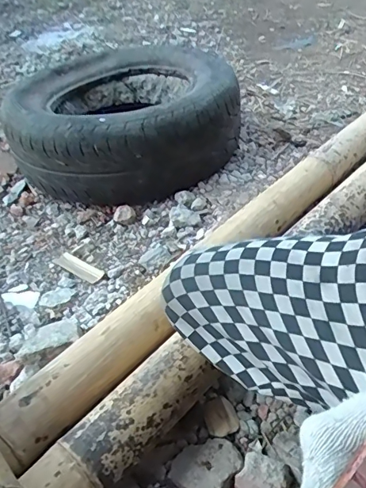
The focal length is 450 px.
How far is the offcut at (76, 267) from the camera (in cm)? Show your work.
Endpoints: (58, 257), (101, 279)
Physical size ≈ 10.0 cm
Size in pixels = √((101 − 58)² + (279 − 257)²) = 48 px
Distance = focal length × physical size / size in pixels = 450 × 10.0 / 48 = 93.8 cm
